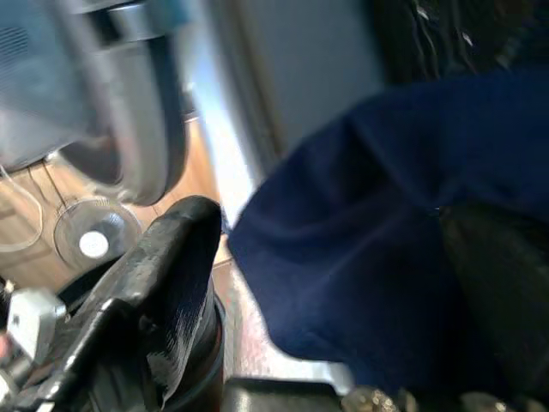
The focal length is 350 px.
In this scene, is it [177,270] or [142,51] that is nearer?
[177,270]

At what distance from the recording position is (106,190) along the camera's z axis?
29.3cm

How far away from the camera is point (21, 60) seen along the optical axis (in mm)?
206

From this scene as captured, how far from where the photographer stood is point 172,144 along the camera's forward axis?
24.0 centimetres

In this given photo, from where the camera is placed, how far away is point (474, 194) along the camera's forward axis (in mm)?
95

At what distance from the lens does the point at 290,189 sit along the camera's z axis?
0.131 metres

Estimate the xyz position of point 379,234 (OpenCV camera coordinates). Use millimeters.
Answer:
(32, 10, 104)

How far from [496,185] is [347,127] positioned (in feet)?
0.154

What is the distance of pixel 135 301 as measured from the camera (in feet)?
0.183

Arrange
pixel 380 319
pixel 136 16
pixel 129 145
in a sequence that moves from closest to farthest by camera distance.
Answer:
pixel 380 319 < pixel 136 16 < pixel 129 145

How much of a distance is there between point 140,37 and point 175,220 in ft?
0.468

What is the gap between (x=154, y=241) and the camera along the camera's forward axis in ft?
0.220

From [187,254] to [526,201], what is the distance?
8.7cm

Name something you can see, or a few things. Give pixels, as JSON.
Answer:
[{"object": "navy cloth", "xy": [360, 223]}]

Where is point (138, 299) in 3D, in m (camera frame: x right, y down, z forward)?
(-0.022, 0.016, 0.056)

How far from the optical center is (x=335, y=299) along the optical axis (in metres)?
0.103

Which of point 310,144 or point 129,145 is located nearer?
point 310,144

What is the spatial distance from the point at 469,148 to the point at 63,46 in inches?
8.16
